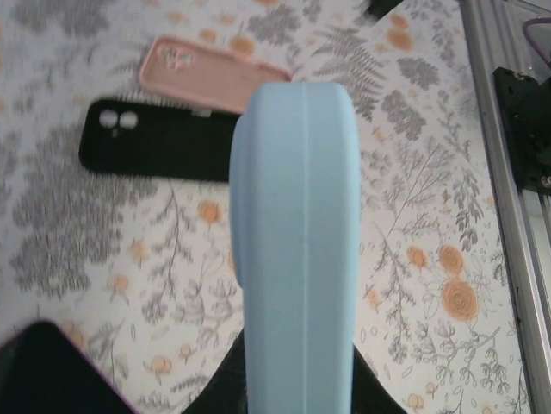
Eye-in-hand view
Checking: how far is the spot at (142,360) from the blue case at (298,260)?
~10.4 in

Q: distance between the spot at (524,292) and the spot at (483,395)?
~4.7 in

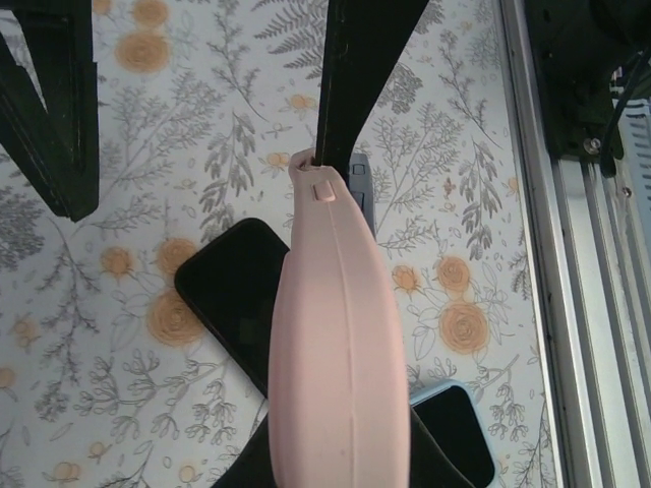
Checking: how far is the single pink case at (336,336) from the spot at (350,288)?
~0.3 in

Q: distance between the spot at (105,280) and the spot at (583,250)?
~14.5 in

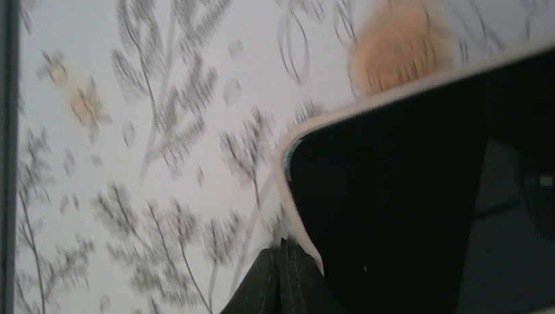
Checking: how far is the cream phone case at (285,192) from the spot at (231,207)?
~0.7 in

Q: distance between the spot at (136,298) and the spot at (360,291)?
~3.0 in

